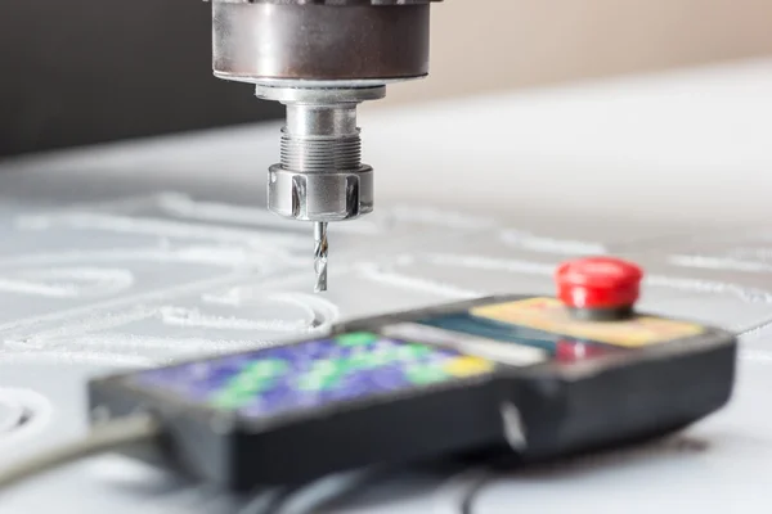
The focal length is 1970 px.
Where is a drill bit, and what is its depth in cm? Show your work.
Pixel: (321, 255)
Opposite edges: (319, 292), (321, 221)
Size in pixels = √((321 − 319)² + (292 − 221)²) = 71 px
Actual size ≈ 2.6 cm
Distance from the camera = focal length × actual size ÷ size in pixels = 1970 × 2.6 ÷ 71 = 72.1 cm
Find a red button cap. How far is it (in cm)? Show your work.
Pixel: (598, 283)
Opposite edges: (557, 283), (640, 283)
Size in pixels = 640 − 557 = 83 px
Actual size ≈ 2.4 cm
Distance from the camera = focal length × actual size ÷ size in pixels = 1970 × 2.4 ÷ 83 = 57.0 cm
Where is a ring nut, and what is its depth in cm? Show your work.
Pixel: (321, 194)
Opposite edges: (268, 193), (372, 194)
Size in pixels = √((372 − 268)² + (194 − 193)²) = 104 px
Actual size ≈ 3.6 cm
Distance from the camera = focal length × actual size ÷ size in pixels = 1970 × 3.6 ÷ 104 = 68.2 cm
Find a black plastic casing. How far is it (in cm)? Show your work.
Pixel: (444, 414)
Opposite edges: (94, 409), (732, 383)
Size in pixels = √((732 − 94)² + (409 − 383)²) = 639 px
Actual size ≈ 17.5 cm
Distance from the camera = focal length × actual size ÷ size in pixels = 1970 × 17.5 ÷ 639 = 54.0 cm
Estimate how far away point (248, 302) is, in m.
0.782
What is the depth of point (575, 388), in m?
0.544
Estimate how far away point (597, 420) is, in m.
0.552
